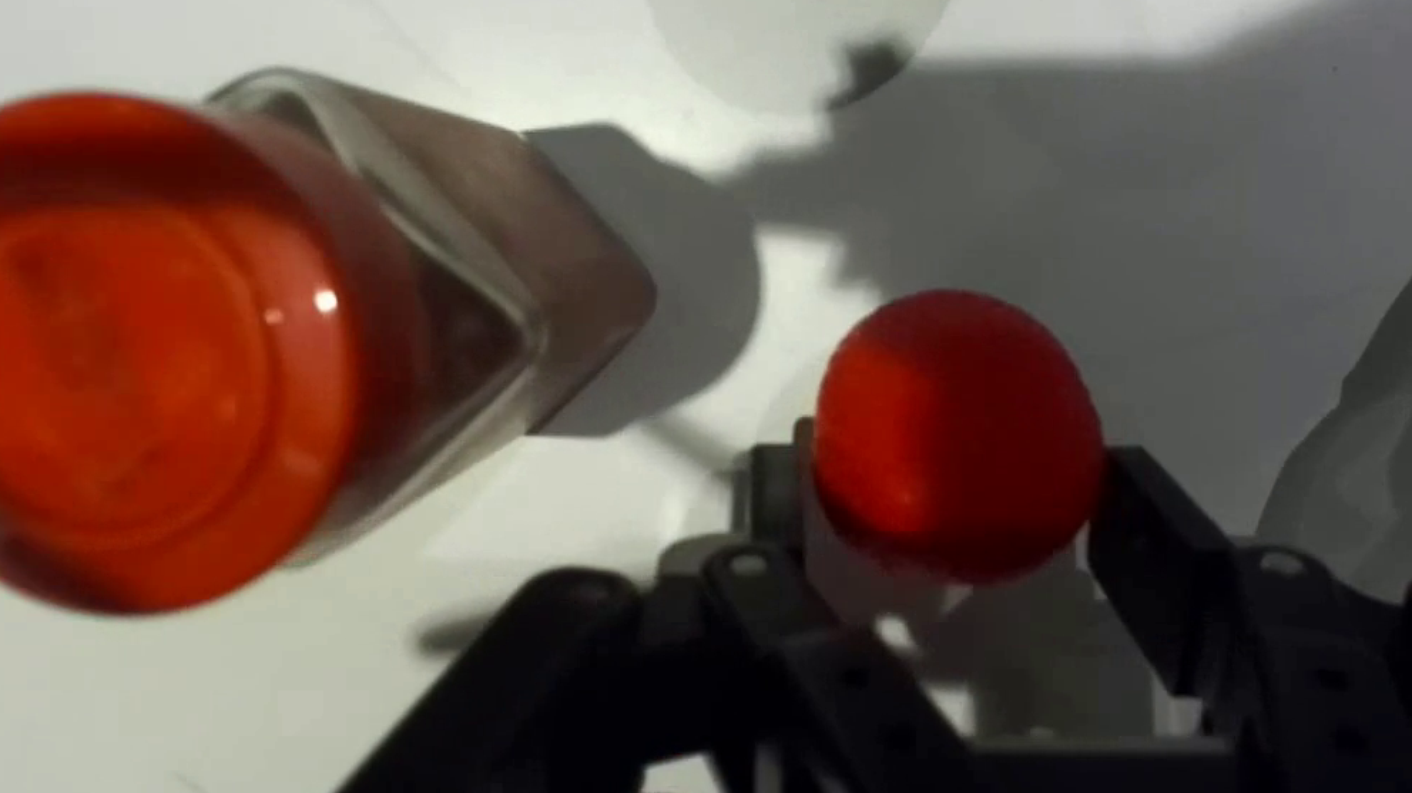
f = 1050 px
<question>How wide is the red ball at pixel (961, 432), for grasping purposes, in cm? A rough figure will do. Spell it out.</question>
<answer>Four centimetres</answer>
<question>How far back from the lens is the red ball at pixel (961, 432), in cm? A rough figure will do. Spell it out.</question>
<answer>Fourteen centimetres</answer>
